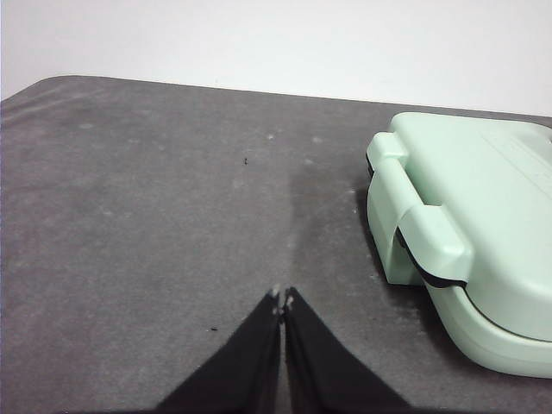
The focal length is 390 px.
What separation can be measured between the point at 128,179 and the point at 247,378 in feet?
1.18

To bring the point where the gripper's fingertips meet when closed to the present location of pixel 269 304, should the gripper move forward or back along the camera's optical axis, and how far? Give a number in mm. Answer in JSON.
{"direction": "back", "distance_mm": 27}

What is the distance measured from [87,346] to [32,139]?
0.32 meters

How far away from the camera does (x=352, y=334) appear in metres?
0.26

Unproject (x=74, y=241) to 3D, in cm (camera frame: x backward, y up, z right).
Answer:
(-30.9, -2.7, -16.3)

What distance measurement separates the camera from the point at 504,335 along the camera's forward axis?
201 mm

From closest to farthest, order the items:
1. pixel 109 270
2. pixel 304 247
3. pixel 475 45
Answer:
1. pixel 109 270
2. pixel 304 247
3. pixel 475 45

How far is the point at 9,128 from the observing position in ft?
1.55

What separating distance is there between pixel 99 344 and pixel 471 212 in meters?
0.23

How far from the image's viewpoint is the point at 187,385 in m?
0.07

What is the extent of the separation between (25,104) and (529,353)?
2.075 ft

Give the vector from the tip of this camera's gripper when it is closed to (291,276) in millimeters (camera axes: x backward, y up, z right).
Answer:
(-167, -26, 7)

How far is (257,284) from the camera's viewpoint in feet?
0.95

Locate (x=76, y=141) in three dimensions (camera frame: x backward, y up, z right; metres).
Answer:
(-0.458, 0.076, -0.240)

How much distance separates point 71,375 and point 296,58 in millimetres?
581

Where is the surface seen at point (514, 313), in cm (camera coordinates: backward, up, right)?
(-19.4, -5.2, 11.4)

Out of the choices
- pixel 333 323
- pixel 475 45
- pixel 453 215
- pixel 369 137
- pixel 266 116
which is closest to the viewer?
pixel 453 215

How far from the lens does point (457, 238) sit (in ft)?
0.74

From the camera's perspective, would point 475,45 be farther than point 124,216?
Yes

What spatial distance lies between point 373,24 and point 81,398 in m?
0.64

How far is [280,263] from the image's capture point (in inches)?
12.25

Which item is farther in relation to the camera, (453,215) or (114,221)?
(114,221)

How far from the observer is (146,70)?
657mm

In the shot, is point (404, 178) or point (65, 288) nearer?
point (65, 288)

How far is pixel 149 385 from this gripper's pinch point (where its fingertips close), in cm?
13.1

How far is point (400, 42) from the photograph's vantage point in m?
0.66

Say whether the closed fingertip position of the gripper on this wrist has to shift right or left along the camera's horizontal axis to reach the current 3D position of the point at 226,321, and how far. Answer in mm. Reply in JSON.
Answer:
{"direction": "left", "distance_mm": 37}
